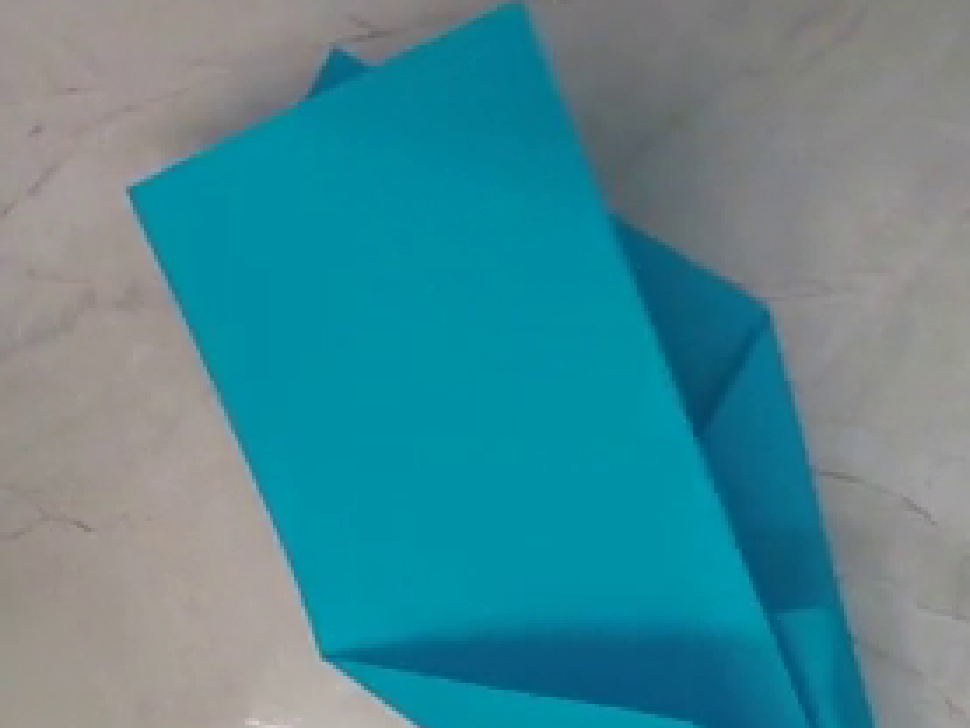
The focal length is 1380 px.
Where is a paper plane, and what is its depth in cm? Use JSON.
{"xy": [569, 547], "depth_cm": 21.7}
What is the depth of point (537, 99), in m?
0.186
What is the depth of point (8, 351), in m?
0.289
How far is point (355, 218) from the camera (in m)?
0.217
